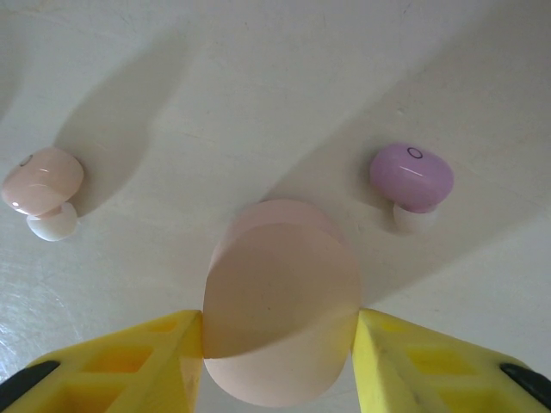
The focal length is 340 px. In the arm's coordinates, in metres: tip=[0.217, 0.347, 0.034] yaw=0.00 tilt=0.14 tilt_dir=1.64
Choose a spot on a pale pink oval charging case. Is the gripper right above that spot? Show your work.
Pale pink oval charging case: at (280, 292)
Spot straight below the gripper: (278, 327)
Offset right in the picture: about 0.001 m
Offset up in the picture: about 0.018 m
Picture right, in the arm's axes = (cos(yaw), sin(yaw)) = (cos(0.00), sin(0.00)) = (1.000, 0.000)
Picture up, in the arm's axes = (-sin(yaw), cos(yaw)) = (0.000, 1.000)
Move = offset right * picture right + offset up * picture up = 0.001 * (1.000, 0.000) + 0.018 * (0.000, 1.000) = (0.001, 0.018) m
Target = tip + move = (0.217, 0.347) + (0.001, 0.018) = (0.218, 0.365) m
Length of the move = sqrt(0.001^2 + 0.018^2) = 0.018 m
Lined up (within 0.02 m)? 0.018 < 0.02, so yes
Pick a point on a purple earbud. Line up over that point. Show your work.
Purple earbud: at (411, 177)
Spot straight below the gripper: (278, 327)
Offset right in the picture: about 0.033 m
Offset up in the picture: about 0.042 m
Picture right, in the arm's axes = (cos(yaw), sin(yaw)) = (cos(0.00), sin(0.00)) = (1.000, 0.000)
Picture up, in the arm's axes = (-sin(yaw), cos(yaw)) = (0.000, 1.000)
Move = offset right * picture right + offset up * picture up = 0.033 * (1.000, 0.000) + 0.042 * (0.000, 1.000) = (0.033, 0.042) m
Target = tip + move = (0.217, 0.347) + (0.033, 0.042) = (0.250, 0.389) m
Length of the move = sqrt(0.033^2 + 0.042^2) = 0.053 m
Already lined up (within 0.02 m)? 0.053 >= 0.02, so no
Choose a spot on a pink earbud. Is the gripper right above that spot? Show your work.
Pink earbud: at (43, 181)
Spot straight below the gripper: (278, 327)
Offset right in the picture: about -0.061 m
Offset up in the picture: about 0.040 m
Picture right, in the arm's axes = (cos(yaw), sin(yaw)) = (cos(0.00), sin(0.00)) = (1.000, 0.000)
Picture up, in the arm's axes = (-sin(yaw), cos(yaw)) = (0.000, 1.000)
Move = offset right * picture right + offset up * picture up = -0.061 * (1.000, 0.000) + 0.040 * (0.000, 1.000) = (-0.061, 0.040) m
Target = tip + move = (0.217, 0.347) + (-0.061, 0.040) = (0.156, 0.387) m
Length of the move = sqrt((-0.061)^2 + 0.040^2) = 0.073 m
Lined up (within 0.02 m)? 0.073 >= 0.02, so no
